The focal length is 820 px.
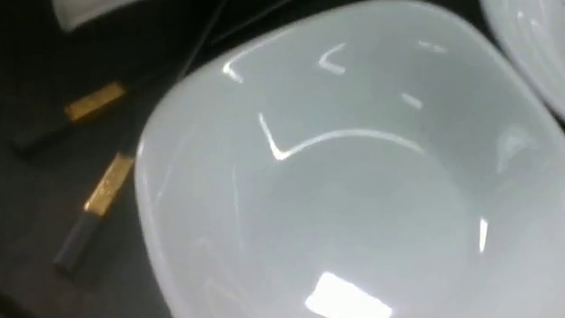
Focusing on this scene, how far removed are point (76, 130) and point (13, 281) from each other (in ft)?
0.18

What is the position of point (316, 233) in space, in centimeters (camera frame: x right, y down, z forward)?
(1.1, 2.4, 26.8)

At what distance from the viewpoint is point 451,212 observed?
0.27 metres

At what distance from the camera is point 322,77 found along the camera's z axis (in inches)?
10.73

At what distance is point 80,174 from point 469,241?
0.13m

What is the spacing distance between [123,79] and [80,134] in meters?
0.03

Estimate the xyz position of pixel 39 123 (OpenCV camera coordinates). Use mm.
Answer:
(-83, -13, 292)

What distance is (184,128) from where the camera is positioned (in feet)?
0.84

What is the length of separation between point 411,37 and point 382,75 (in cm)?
1.6

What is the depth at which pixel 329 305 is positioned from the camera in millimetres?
257

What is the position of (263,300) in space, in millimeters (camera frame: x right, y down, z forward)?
(-5, 42, 251)

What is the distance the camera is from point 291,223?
0.884ft

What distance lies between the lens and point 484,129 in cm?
26.3

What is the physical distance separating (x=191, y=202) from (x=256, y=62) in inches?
1.99

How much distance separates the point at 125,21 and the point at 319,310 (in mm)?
131

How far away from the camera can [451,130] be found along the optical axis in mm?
270

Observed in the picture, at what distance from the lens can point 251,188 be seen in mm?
268

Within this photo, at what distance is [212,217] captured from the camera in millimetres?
255
